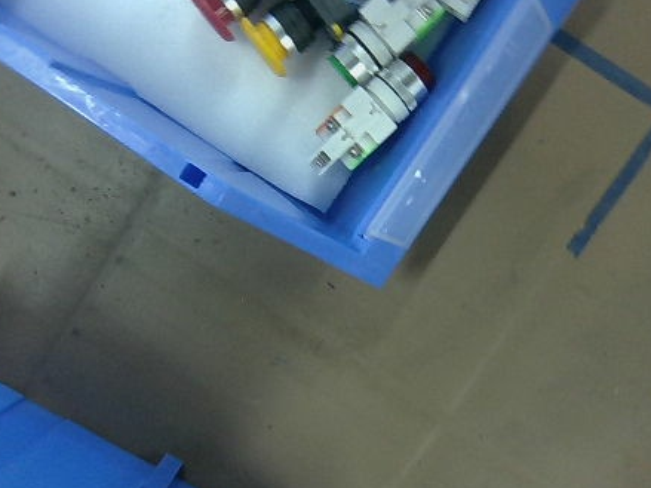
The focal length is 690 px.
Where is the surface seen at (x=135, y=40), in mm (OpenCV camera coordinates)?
(-115, -123, 419)

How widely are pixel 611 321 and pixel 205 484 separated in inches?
11.48

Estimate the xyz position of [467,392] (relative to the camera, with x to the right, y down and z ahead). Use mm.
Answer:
(94, 98, 450)

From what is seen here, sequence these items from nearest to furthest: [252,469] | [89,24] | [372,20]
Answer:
[372,20] → [89,24] → [252,469]

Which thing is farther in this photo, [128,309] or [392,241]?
[128,309]

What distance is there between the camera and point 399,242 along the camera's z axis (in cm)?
38.0

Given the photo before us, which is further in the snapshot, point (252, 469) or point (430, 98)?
point (252, 469)

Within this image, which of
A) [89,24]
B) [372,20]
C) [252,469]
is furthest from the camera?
[252,469]

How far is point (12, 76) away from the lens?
1.466ft

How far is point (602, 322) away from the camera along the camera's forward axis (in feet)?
1.45

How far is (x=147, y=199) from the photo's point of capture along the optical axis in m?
0.45

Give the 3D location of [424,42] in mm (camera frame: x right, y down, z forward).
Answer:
(57, -115, 398)

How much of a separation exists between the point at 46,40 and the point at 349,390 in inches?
11.13

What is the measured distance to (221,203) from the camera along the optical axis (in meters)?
0.31

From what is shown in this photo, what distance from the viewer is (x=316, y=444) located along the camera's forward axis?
1.505 ft

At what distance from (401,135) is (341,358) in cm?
15.3

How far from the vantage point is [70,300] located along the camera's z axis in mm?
459

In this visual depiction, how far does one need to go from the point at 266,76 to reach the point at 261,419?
0.734ft

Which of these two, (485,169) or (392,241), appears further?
(485,169)

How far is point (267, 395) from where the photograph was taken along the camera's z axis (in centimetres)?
45.7

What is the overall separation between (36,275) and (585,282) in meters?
0.36

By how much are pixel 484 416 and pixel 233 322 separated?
0.580ft

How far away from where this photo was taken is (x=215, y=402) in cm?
46.0
